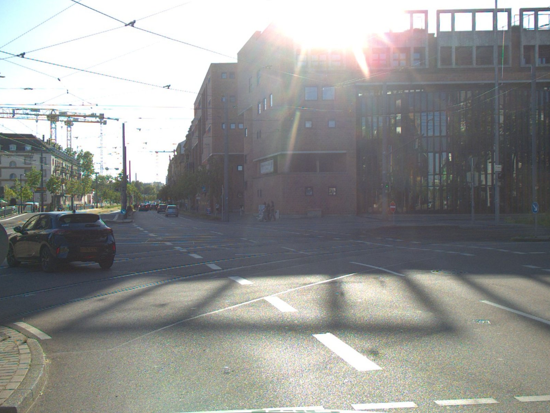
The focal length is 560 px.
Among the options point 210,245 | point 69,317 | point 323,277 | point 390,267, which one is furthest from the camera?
point 210,245

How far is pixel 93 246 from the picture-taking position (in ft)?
43.6

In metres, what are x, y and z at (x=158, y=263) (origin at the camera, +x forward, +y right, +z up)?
(15.31, -3.22, -1.49)

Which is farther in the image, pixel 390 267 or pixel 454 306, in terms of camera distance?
pixel 390 267

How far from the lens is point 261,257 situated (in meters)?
16.5

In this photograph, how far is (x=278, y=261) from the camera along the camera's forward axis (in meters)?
15.4

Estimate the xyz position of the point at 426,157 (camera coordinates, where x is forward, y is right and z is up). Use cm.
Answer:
(5475, 1490, 456)

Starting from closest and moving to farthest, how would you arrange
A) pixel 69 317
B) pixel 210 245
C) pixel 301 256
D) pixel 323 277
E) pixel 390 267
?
pixel 69 317 → pixel 323 277 → pixel 390 267 → pixel 301 256 → pixel 210 245

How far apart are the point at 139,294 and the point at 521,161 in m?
51.8

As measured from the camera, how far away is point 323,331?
264 inches

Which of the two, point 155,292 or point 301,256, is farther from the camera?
point 301,256

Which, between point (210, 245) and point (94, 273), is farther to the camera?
point (210, 245)

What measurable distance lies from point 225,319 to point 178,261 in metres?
8.61

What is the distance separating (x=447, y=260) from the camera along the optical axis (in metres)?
14.4

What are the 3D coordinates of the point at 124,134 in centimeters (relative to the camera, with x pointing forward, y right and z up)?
(5942, -1622, 737)

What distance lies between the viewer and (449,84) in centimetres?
5809

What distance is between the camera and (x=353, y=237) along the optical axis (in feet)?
80.0

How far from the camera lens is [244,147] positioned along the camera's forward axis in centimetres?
7283

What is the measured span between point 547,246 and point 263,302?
41.8ft

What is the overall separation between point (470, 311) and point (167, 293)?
204 inches

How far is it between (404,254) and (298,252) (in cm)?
346

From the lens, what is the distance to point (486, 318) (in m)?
7.56

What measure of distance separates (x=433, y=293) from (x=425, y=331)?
9.30 ft
